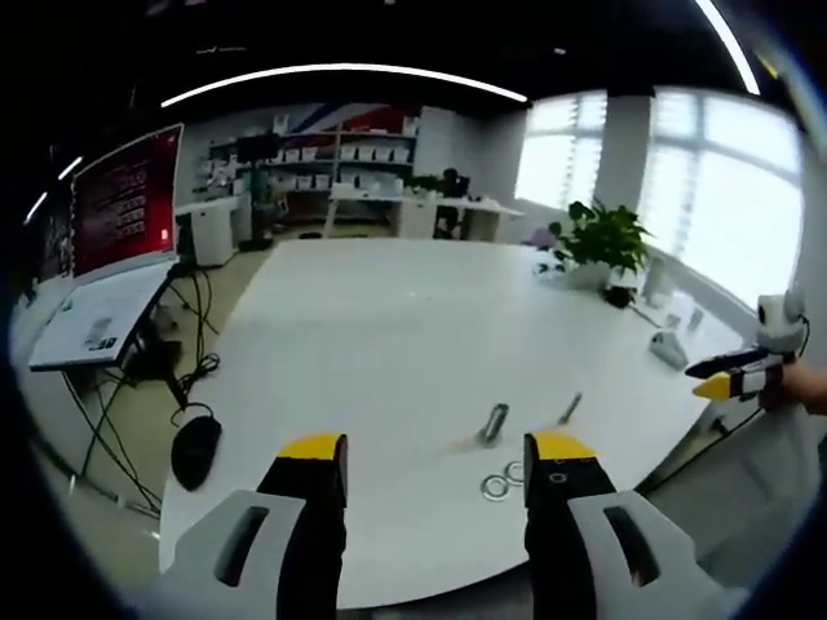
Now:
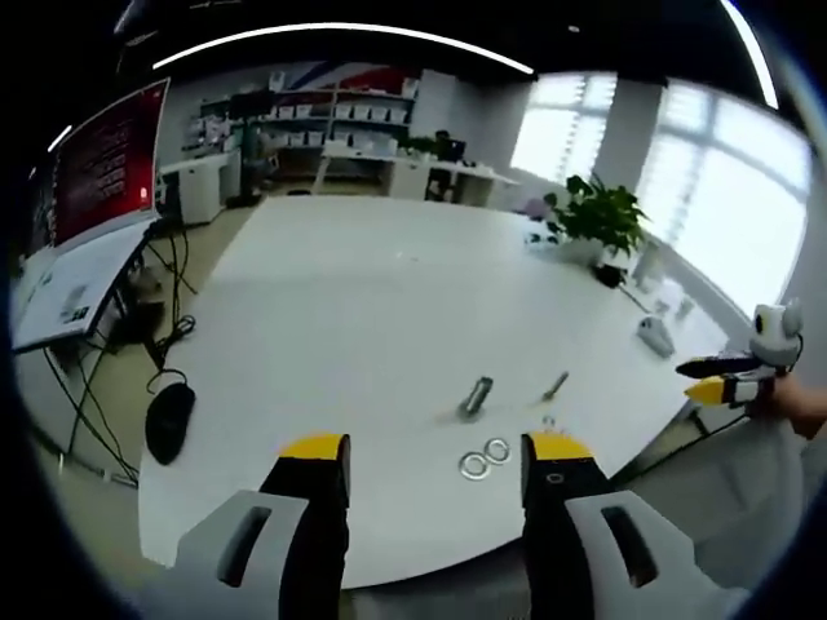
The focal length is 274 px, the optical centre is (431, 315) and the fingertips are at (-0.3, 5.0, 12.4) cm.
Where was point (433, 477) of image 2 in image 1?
[453, 500]
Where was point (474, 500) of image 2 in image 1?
[493, 520]
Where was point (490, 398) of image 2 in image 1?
[507, 423]
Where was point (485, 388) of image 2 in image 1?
[501, 414]
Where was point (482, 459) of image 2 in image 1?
[503, 481]
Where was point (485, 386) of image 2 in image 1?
[501, 412]
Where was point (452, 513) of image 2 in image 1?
[472, 533]
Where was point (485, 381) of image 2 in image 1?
[501, 408]
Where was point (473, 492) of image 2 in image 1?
[491, 513]
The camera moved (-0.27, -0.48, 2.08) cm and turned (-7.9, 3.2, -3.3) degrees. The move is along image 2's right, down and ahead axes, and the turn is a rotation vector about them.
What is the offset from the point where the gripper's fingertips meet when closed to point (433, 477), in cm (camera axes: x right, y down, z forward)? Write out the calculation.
Same point in image 1: (453, 500)
Lens distortion: too large to triangulate
Estimated depth ≈ 26.1 cm
Right of the camera ≈ 0.2 cm
Down from the camera ≈ 17.7 cm
From the fingertips = (right, down, depth) - fingertips = (0.2, 17.7, 26.1) - (-0.3, 5.0, 12.4) = (0.5, 12.7, 13.7) cm
Between the fingers? no
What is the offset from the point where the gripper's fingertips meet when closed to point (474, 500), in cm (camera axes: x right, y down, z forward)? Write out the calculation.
Same point in image 1: (493, 520)
Lens distortion: too large to triangulate
Estimated depth ≈ 24.4 cm
Right of the camera ≈ 4.6 cm
Down from the camera ≈ 20.0 cm
From the fingertips = (right, down, depth) - fingertips = (4.6, 20.0, 24.4) - (-0.3, 5.0, 12.4) = (4.9, 15.0, 12.0) cm
Between the fingers? no
